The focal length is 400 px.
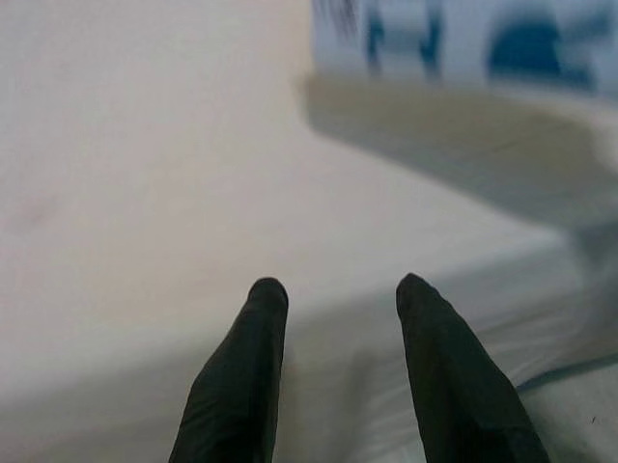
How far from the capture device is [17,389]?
16.6 cm

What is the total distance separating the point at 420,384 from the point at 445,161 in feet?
0.492

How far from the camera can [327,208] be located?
7.58 inches

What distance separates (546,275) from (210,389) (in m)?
0.181

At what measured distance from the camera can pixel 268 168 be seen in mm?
211

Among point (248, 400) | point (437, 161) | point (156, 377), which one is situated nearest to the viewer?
point (248, 400)

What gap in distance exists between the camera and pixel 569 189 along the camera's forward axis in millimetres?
191

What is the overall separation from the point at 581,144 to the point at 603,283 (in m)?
0.073

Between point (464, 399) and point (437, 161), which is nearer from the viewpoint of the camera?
point (464, 399)

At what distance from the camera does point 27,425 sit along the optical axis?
16.9 cm

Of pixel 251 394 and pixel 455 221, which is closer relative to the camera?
pixel 251 394

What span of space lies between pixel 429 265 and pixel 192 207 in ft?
0.386

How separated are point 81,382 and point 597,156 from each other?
264 mm

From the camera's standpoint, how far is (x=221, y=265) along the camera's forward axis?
177mm

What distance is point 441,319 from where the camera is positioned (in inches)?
3.19

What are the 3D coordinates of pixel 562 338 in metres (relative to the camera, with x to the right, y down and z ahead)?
(0.151, 0.064, 0.238)

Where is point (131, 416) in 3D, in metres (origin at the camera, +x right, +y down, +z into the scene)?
(-0.082, 0.083, 0.176)

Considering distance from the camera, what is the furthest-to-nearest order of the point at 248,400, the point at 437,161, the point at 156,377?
1. the point at 437,161
2. the point at 156,377
3. the point at 248,400

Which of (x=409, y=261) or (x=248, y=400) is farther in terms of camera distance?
(x=409, y=261)

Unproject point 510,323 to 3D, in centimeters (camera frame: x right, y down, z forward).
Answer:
(10.3, 4.8, 20.7)

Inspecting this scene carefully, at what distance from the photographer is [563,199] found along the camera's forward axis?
189 mm

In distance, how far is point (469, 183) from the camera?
0.645 feet

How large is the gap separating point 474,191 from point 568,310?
8.7 cm
